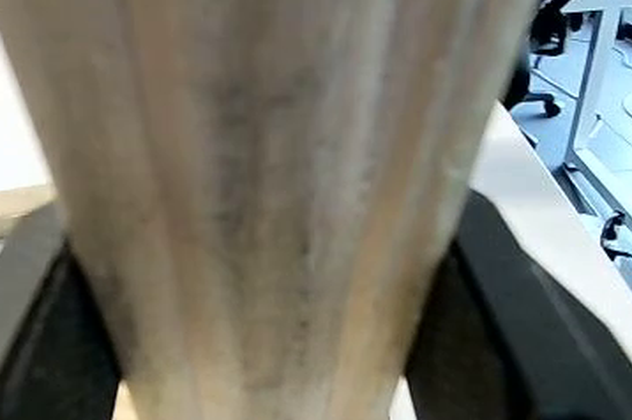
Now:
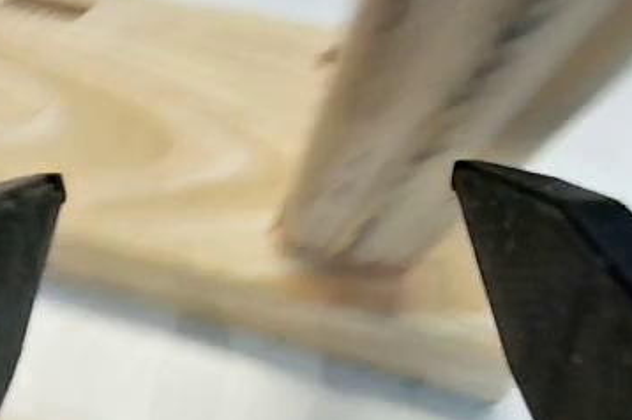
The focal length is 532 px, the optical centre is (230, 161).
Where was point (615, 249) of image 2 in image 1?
on the gripper
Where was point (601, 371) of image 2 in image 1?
on the gripper
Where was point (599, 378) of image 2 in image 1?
on the gripper
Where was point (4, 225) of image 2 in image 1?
on the gripper
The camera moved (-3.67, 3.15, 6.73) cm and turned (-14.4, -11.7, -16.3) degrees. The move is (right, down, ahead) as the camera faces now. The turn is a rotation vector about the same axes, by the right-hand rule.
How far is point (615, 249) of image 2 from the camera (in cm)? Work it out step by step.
Match in image 1: it moves with the camera, so can't triangulate
Depth ≈ 6.1 cm
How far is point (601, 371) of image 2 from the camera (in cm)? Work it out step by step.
Match in image 1: it moves with the camera, so can't triangulate
Depth ≈ 6.0 cm
